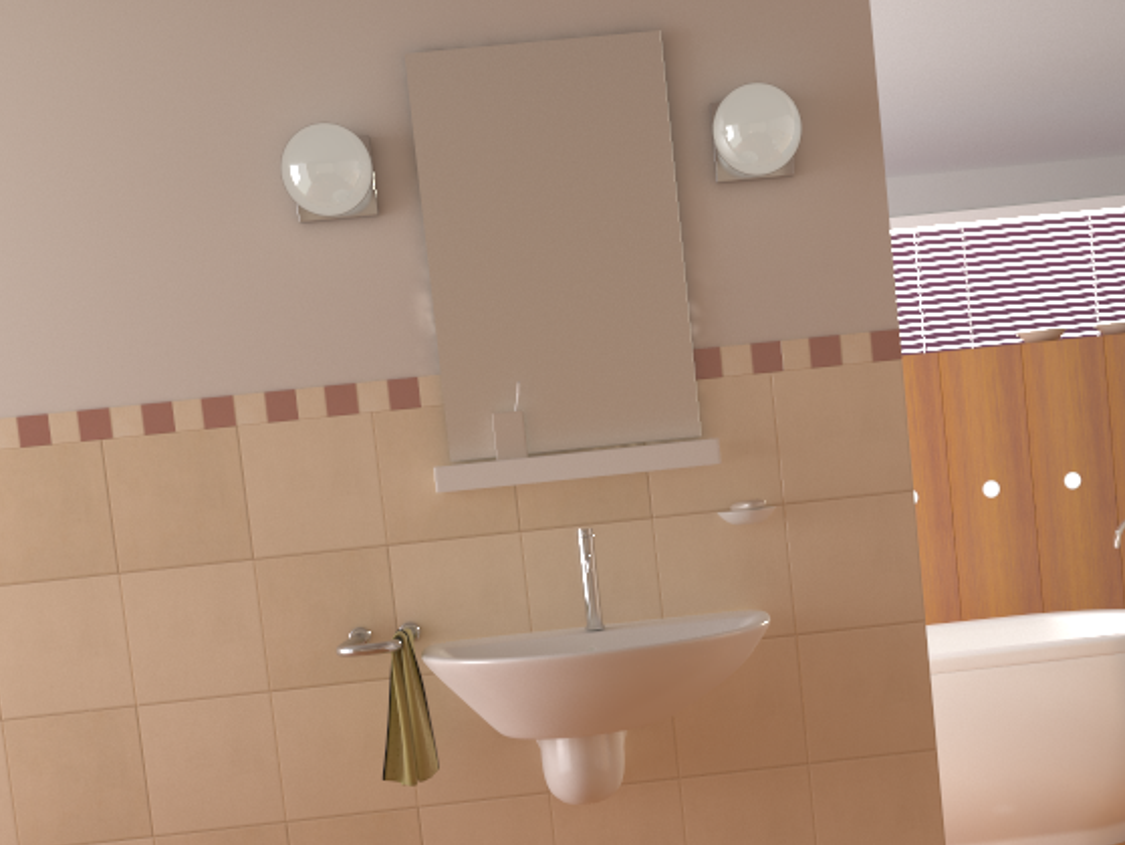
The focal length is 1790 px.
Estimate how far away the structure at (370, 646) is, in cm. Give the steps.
Edges: (338, 646), (414, 638)
Real size ≈ 14.6 cm
Apparent size = √((414 − 338)² + (646 − 638)²) = 76 px
Depth = focal length × real size / apparent size = 1790 × 14.6 / 76 = 343.9 cm
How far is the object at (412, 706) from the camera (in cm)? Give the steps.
Edges: (419, 628), (407, 785)
Real size ≈ 30.4 cm
Apparent size = √((419 − 407)² + (785 − 628)²) = 157 px
Depth = focal length × real size / apparent size = 1790 × 30.4 / 157 = 346.6 cm
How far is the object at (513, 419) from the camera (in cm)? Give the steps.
Edges: (516, 382), (523, 458)
Real size ≈ 14.9 cm
Apparent size = √((523 − 516)² + (458 − 382)²) = 76 px
Depth = focal length × real size / apparent size = 1790 × 14.9 / 76 = 350.9 cm
